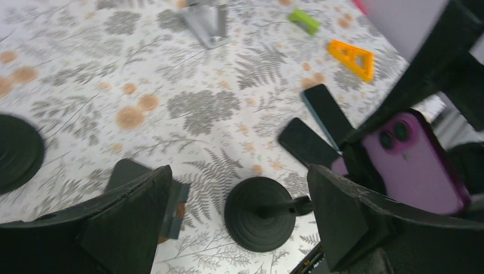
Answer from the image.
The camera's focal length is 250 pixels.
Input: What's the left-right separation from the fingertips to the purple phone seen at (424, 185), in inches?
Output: 4.9 in right
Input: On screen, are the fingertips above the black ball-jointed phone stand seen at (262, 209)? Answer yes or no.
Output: Yes
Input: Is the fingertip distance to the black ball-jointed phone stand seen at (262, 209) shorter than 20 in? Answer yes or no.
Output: Yes
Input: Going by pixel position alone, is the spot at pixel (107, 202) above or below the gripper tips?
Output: Below
